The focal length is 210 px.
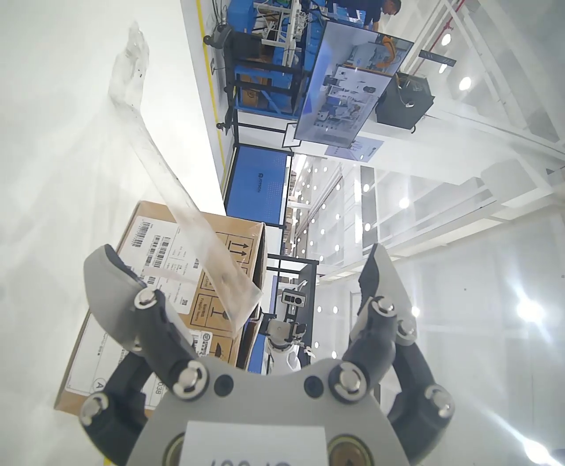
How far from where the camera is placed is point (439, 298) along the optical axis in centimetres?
427.6

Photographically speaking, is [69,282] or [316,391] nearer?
[316,391]

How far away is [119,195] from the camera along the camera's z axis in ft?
0.746

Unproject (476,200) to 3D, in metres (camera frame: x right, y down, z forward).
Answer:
(3.908, -0.701, 3.785)

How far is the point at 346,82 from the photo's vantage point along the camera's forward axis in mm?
2171

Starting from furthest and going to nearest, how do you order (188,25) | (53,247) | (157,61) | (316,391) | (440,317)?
(440,317)
(188,25)
(157,61)
(53,247)
(316,391)

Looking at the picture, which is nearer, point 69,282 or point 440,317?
point 69,282

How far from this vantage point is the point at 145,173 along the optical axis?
0.267m

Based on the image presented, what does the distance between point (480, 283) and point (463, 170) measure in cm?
212.5

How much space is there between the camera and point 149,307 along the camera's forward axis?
0.076 meters

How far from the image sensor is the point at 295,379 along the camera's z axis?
0.060 metres

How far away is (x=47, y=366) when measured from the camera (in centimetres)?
16.5

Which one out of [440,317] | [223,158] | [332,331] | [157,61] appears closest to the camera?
[157,61]

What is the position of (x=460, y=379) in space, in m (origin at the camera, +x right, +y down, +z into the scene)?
(3.432, 2.565, 3.490)

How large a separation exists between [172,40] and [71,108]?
19.4 cm

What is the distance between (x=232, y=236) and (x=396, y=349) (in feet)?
0.695

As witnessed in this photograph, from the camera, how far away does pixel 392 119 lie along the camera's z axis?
10.294 ft

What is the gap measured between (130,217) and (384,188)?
5576mm

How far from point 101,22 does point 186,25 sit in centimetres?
194.1

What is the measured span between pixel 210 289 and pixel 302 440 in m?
0.203

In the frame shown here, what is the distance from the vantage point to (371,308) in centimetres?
8.0

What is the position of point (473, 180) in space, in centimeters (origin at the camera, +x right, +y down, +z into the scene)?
(384.4, -106.3, 375.6)
